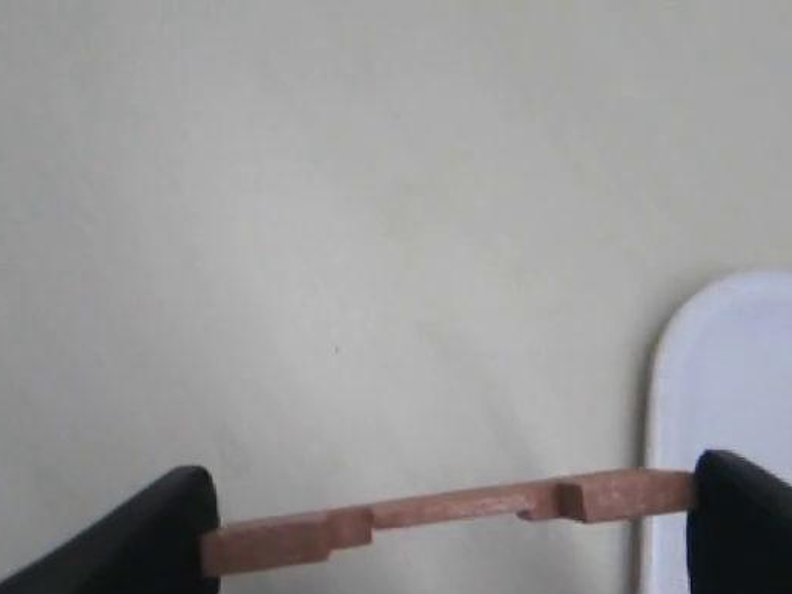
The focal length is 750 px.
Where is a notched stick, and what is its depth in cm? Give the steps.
Position in the image: (448, 508)
Edges: (201, 553), (691, 484)
Span in the image = √((691 − 201)² + (553 − 484)²) = 495 px
Real span ≈ 7.2 cm
Depth = focal length × real span / span in the image = 750 × 7.2 / 495 = 10.9 cm
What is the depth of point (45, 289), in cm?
17.9
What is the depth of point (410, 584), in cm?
17.9
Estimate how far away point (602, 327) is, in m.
0.198
